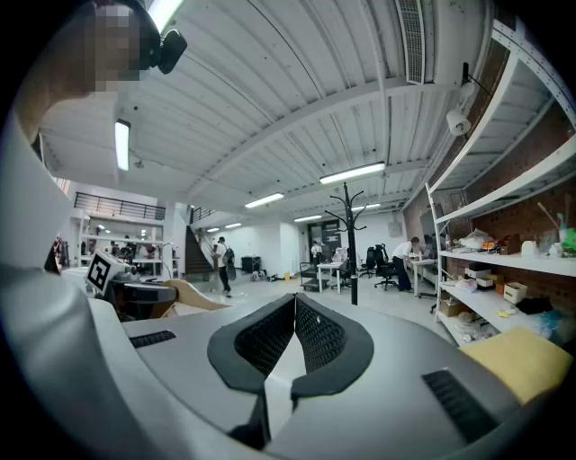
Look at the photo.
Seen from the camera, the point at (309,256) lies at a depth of 5.7 m.
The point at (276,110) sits 1.4 m from the camera.
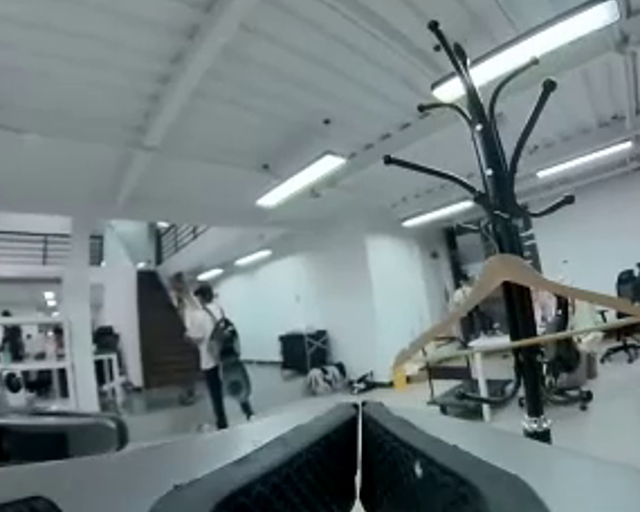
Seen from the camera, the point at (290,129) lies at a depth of 3.0 m.
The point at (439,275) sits 5.2 m from the camera.
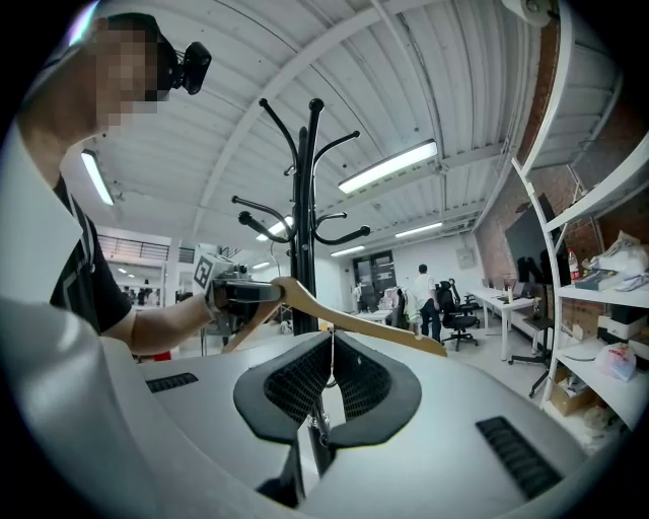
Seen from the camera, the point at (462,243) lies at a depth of 3.9 m.
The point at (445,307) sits 2.3 m from the camera.
